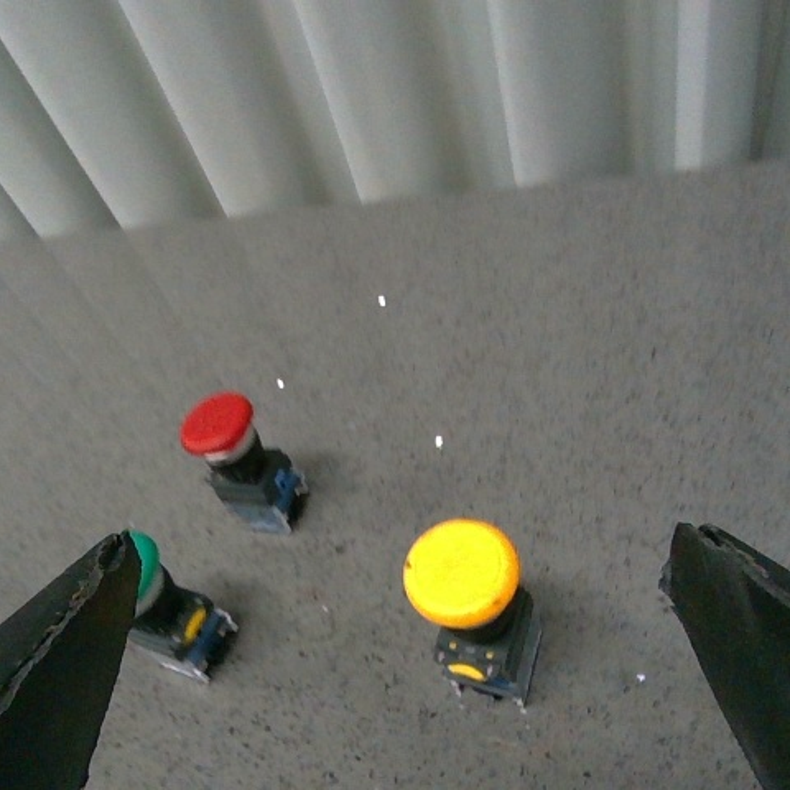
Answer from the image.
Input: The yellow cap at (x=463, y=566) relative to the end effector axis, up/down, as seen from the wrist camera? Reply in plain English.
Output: I'd say 8.6 cm down.
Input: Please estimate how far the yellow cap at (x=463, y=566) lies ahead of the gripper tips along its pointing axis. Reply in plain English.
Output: 8.5 cm ahead.
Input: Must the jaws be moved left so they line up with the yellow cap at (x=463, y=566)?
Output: no
